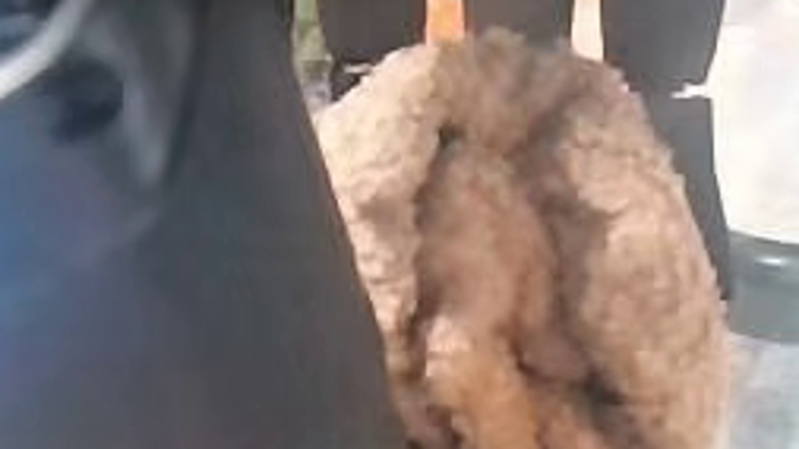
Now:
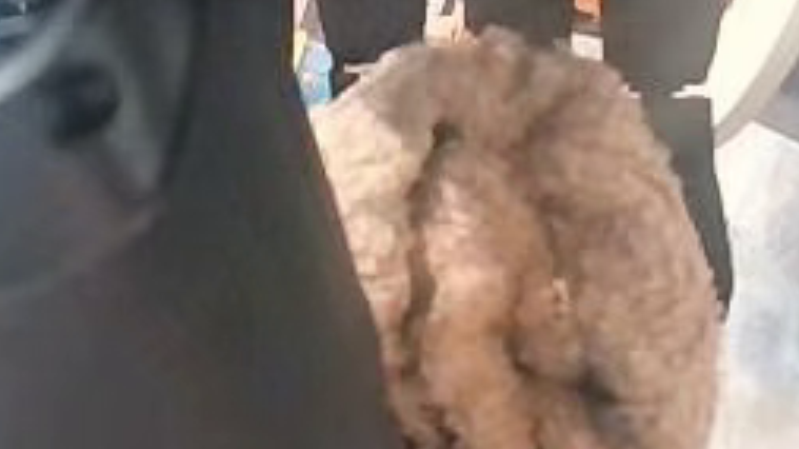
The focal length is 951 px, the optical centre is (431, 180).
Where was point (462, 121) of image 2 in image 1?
moved
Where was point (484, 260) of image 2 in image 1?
moved
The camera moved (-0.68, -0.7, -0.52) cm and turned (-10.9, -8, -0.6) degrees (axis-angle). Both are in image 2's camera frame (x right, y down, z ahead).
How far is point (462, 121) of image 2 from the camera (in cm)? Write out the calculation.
Same point in image 1: it moved, so can't triangulate
Estimated depth ≈ 8.3 cm
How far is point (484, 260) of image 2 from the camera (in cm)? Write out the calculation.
Same point in image 1: it moved, so can't triangulate
Estimated depth ≈ 8.4 cm
